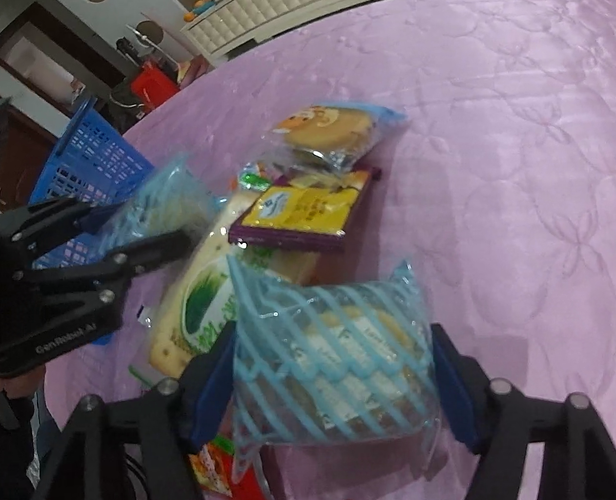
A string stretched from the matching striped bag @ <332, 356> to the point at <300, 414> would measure 2.3 cm.
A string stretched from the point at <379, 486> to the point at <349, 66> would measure 30.2 cm.
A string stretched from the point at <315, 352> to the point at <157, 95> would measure 206.7 cm.
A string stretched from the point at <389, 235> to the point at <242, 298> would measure 8.5 cm.
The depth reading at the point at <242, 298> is 10.9 cm.
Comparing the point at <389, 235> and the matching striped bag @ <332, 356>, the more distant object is the point at <389, 235>.
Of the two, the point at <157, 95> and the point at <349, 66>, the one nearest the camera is the point at <349, 66>.
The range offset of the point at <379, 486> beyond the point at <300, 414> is 2.1 cm.
